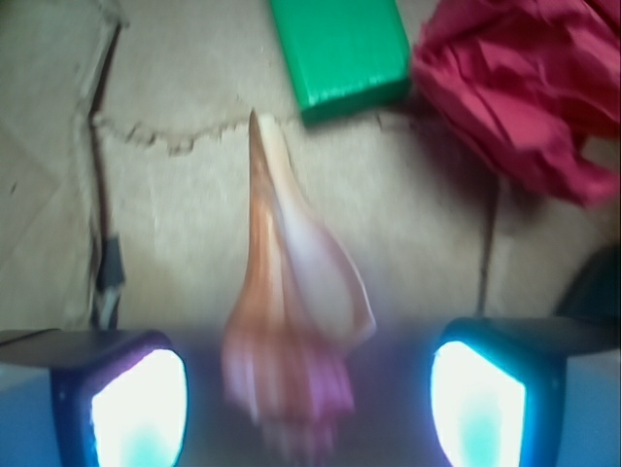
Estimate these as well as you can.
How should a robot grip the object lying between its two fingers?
Gently, around its wider part
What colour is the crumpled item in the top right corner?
Dark pinkish red
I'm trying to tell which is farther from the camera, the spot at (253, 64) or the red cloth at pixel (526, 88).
the spot at (253, 64)
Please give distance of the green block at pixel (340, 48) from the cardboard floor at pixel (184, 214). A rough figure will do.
58mm
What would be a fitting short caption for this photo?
Gripper approaching a seashell
